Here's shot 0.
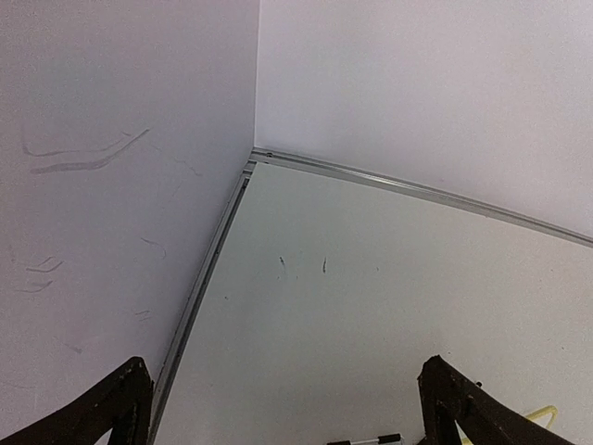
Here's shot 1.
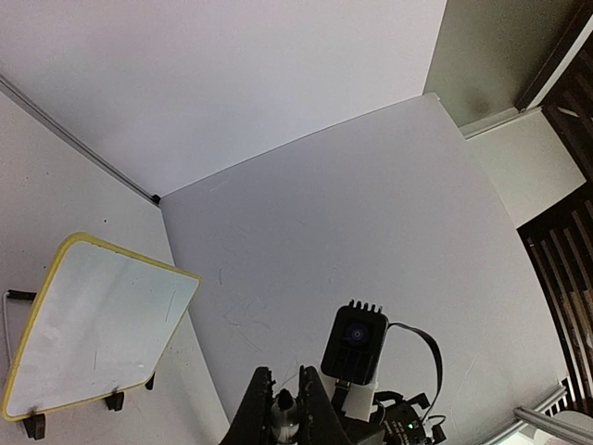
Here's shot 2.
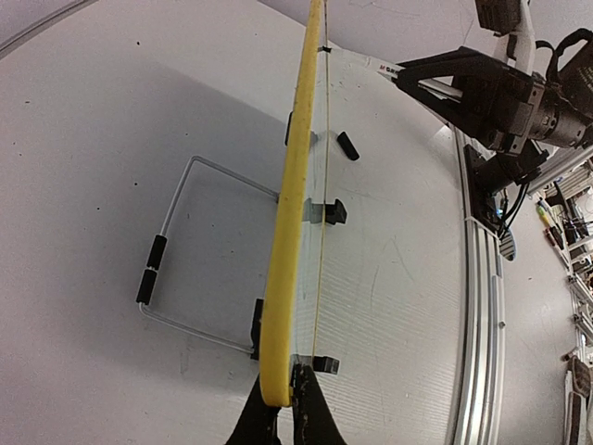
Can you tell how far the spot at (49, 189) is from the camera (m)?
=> It's 0.222 m away.
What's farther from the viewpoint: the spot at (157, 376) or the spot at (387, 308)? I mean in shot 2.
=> The spot at (387, 308) is further.
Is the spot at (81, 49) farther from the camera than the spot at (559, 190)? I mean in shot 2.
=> no
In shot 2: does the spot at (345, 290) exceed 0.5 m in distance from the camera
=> no
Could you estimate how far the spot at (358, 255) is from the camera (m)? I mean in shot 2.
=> Somewhere near 0.337 m.
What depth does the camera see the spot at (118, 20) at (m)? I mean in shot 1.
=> 0.399 m.
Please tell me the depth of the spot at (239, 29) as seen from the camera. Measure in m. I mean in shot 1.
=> Depth: 0.522 m.
